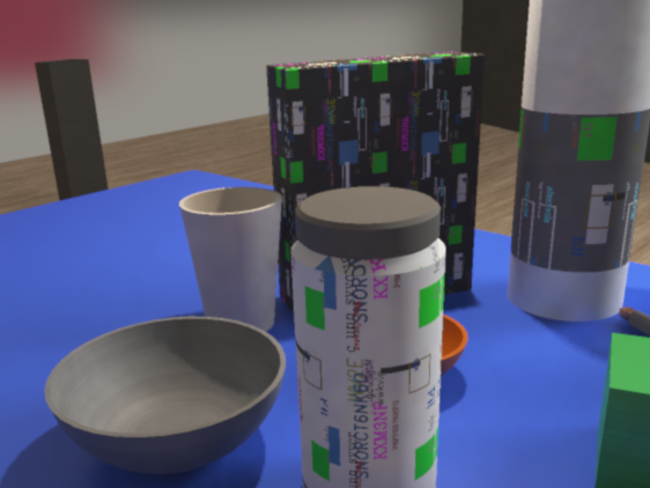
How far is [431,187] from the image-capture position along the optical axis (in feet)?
1.757

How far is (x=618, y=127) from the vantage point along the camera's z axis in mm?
470

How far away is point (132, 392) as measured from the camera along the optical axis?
1.337 feet

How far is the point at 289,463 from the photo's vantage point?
36.0 centimetres

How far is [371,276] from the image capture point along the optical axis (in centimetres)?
26.2

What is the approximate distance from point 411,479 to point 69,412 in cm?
19.1

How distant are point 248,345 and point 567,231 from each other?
9.84 inches

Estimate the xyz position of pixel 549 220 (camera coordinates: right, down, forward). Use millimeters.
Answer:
(165, -17, 502)

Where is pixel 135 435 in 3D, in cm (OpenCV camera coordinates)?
(-8.9, 9.0, 30.6)

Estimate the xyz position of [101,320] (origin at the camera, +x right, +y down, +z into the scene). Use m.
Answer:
(-0.185, 0.063, 0.540)

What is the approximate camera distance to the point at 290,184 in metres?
0.495

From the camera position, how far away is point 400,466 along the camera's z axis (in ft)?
0.967

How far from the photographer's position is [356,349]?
274mm

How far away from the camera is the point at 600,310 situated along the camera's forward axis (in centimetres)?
51.7
